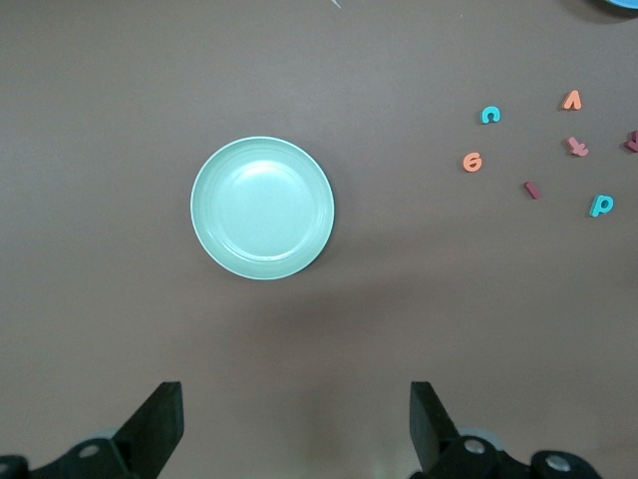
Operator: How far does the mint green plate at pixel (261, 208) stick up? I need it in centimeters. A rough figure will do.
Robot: 2
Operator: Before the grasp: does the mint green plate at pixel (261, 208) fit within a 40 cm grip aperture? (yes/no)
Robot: yes
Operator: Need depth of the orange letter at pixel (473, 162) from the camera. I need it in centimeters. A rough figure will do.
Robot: 53
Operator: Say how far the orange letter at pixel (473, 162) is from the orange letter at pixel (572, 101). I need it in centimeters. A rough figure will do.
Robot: 15
